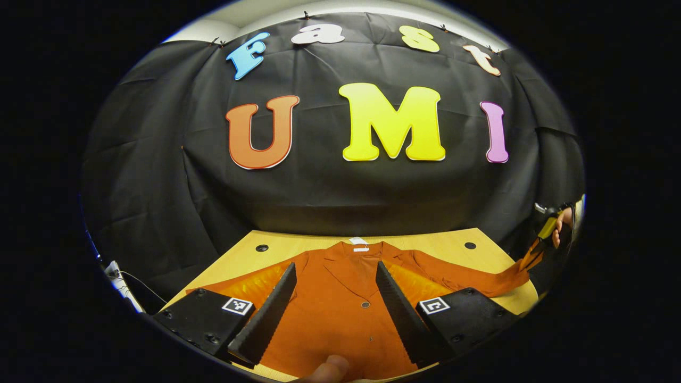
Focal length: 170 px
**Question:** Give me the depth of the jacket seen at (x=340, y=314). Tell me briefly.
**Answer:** The camera is 11.6 inches from the jacket seen at (x=340, y=314).

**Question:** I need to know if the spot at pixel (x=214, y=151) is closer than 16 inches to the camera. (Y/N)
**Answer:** N

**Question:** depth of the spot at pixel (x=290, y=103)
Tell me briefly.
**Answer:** 19.3 inches from the camera.

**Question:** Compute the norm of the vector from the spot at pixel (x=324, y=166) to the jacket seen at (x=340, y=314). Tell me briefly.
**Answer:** Roughly 18.9 inches in a straight line.

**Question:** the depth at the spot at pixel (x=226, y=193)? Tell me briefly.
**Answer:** 24.3 inches, roughly.

